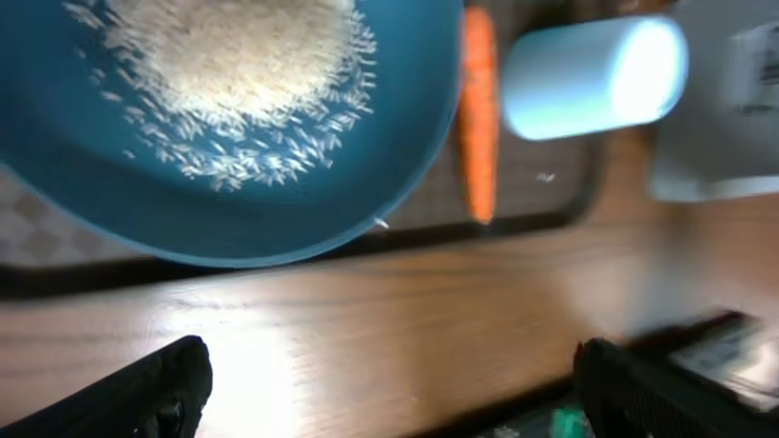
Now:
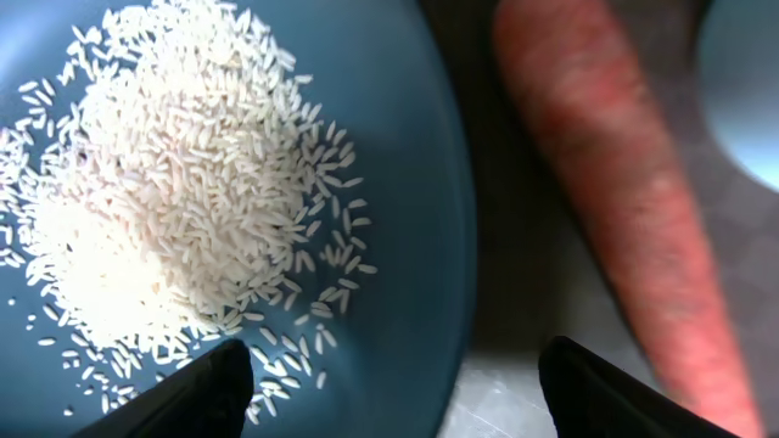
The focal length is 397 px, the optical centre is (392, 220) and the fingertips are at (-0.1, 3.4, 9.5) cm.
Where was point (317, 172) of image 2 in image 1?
[353, 49]
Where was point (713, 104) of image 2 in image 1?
[509, 84]
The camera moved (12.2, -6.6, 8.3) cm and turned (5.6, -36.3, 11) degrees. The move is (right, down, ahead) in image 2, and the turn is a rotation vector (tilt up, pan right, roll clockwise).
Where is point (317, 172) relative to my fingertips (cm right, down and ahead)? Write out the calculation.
In image 1: (353, 49)
Lens distortion: small
Corrected for the turn = (353, 49) rotated by (-5.6, 36.3, -11) degrees = (588, 61)
Parallax in x = 588 - 317 = 271 px
Pixels from centre = 588 - 392 = 196 px
Depth = (focal length * move right - pixels from centre * move ahead) / parallax = (397 * 12.2 - 196 * 8.3) / 271 = (4843.4 - 1626.8) / 271 = 3216.6 / 271 = 11.9 cm
Right of the camera = (x - centre x) * depth / focal length = (317 - 392) * 11.9 / 397 = -2.2 cm
Down from the camera = (y - centre y) * depth / focal length = (172 - 220) * 11.9 / 397 = -1.4 cm
From the fingertips = (right, down, depth) - fingertips = (-2.2, -1.4, 11.9) - (-0.1, 3.4, 9.5) = (-2.1, -4.8, 2.4) cm
Would the fingertips close on that exact spot? no
